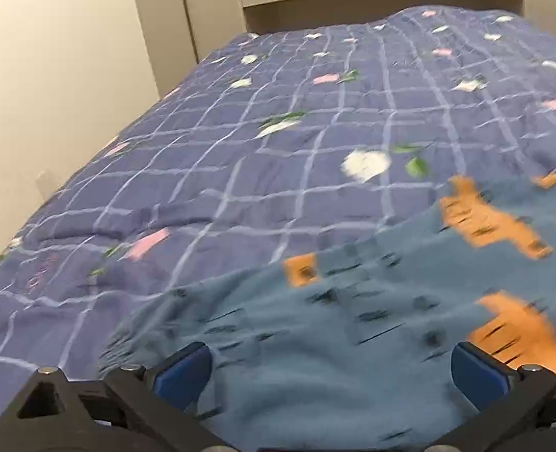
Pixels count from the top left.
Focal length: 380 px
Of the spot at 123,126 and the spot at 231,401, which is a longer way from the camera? The spot at 123,126.
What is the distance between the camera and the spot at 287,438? Approximately 5.1 inches.
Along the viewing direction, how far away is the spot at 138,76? Approximately 69.2 inches.
